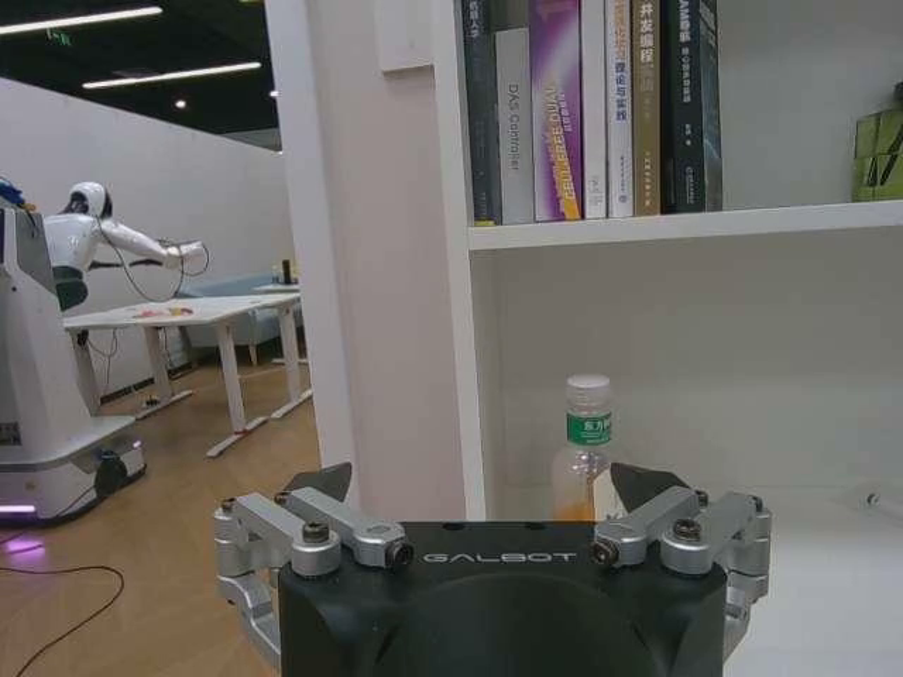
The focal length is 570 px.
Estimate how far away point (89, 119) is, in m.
3.748
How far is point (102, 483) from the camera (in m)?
2.384
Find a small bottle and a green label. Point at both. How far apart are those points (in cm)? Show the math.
Small bottle: pixel (584, 494), depth ≈ 50.6 cm
Green label: pixel (587, 430), depth ≈ 50.5 cm
Difference across the image ≈ 5.6 cm
Depth difference = 50.6 − 50.5 = 0.1 cm
Straight-line distance = √(difference across the image² + depth difference²) = √(5.6² + 0.1²) = 5.6 cm
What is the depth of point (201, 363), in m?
4.670
